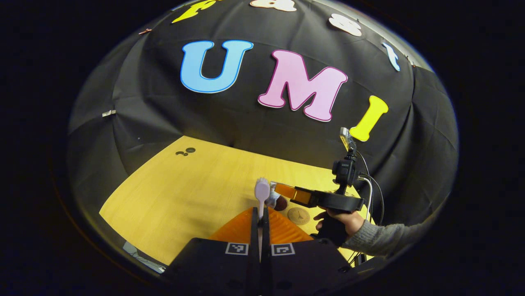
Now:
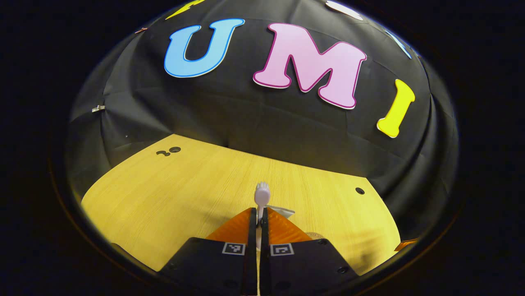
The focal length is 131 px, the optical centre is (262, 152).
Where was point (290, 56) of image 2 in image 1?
[286, 82]
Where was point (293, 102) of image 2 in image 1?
[285, 117]
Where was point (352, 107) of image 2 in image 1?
[329, 120]
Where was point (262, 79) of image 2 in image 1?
[264, 101]
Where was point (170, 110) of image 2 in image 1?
[185, 117]
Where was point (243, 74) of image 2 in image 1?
[249, 93]
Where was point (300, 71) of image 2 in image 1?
[292, 94]
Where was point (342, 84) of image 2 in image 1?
[322, 104]
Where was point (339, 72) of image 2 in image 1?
[321, 94]
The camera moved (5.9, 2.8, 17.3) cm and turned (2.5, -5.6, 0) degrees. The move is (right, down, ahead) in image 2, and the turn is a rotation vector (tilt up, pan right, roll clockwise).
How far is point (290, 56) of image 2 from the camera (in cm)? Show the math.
In image 1: (286, 82)
Lens distortion: too large to triangulate
Depth by eye ≈ 29.5 cm
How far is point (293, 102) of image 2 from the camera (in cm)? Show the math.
In image 1: (285, 117)
Lens distortion: too large to triangulate
Depth by eye ≈ 39.2 cm
